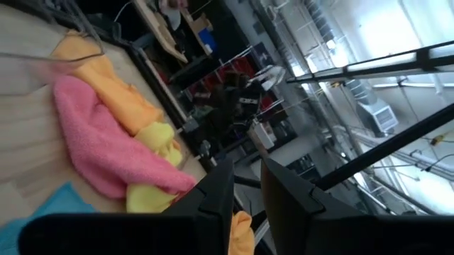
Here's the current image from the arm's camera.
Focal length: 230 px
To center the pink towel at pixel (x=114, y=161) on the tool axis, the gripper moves 16.3 cm to the left and 8.9 cm down.
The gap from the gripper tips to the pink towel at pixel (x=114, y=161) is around 25.5 cm.
